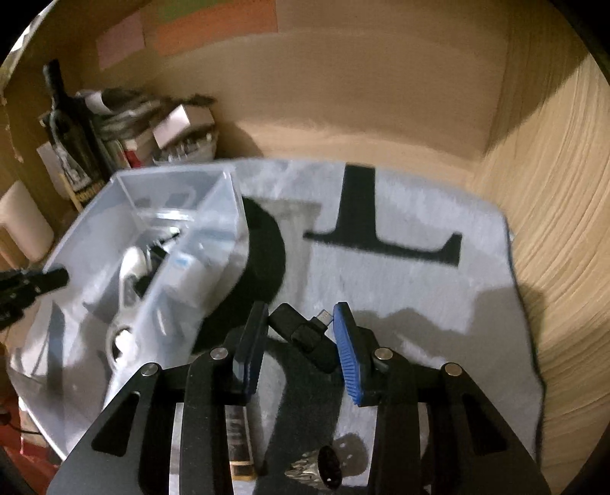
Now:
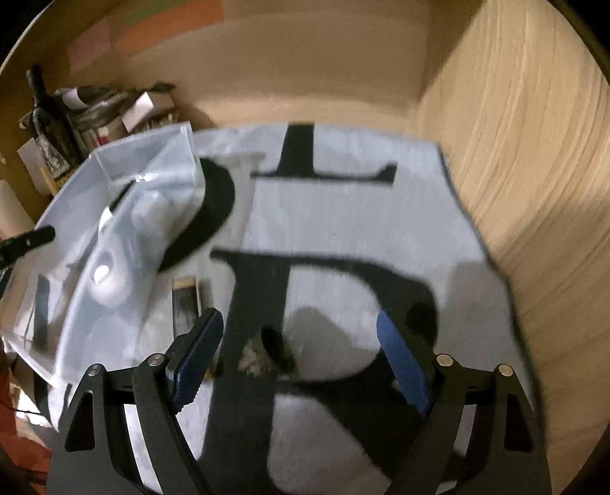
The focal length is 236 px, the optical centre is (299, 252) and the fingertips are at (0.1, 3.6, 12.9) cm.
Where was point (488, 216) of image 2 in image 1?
[546, 313]
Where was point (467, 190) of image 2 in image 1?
[529, 275]
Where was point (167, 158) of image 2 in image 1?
[205, 202]
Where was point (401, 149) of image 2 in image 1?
[468, 216]
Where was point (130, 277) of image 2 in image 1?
[160, 354]
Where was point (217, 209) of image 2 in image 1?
[264, 275]
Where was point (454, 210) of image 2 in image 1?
[512, 299]
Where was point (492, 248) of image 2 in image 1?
[541, 348]
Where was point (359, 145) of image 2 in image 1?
[425, 206]
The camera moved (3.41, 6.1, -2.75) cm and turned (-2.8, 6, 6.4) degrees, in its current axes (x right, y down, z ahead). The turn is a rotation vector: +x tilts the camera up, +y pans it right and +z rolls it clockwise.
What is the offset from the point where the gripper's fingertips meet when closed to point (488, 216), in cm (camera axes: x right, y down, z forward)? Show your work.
Same point in image 1: (546, 313)
Lens distortion: too large to triangulate
Depth ≈ 17.1 cm
Right of the camera ≈ 18.3 cm
Down from the camera ≈ -3.5 cm
From the fingertips = (right, down, depth) - fingertips = (18.3, -3.5, 17.1) - (0.1, 3.6, 12.9) = (18.2, -7.1, 4.2) cm
Between the fingers? no
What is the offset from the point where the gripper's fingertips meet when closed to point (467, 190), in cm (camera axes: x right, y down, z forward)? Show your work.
Same point in image 1: (529, 275)
Lens distortion: too large to triangulate
Depth ≈ 20.7 cm
Right of the camera ≈ 18.7 cm
Down from the camera ≈ -7.0 cm
From the fingertips = (right, down, depth) - fingertips = (18.7, -7.0, 20.7) - (0.1, 3.6, 12.9) = (18.6, -10.6, 7.8) cm
Between the fingers? no
